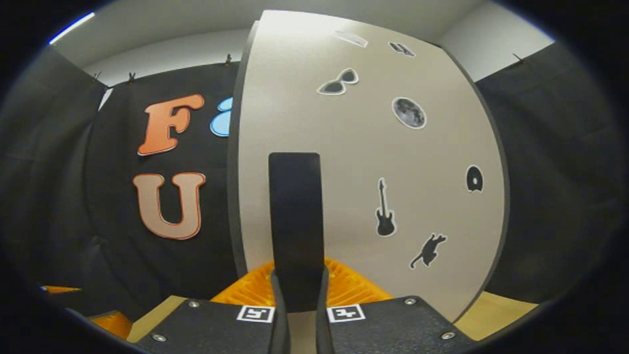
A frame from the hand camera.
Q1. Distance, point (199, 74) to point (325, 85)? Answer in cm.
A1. I'd say 81.3cm.

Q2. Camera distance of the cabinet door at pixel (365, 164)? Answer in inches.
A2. 8.0in.

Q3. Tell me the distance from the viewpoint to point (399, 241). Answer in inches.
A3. About 7.6in from the camera.

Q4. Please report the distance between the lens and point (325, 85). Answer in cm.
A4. 21.5cm.

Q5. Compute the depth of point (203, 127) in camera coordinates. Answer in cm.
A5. 67.1cm or so.

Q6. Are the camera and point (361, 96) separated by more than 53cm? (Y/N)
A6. N

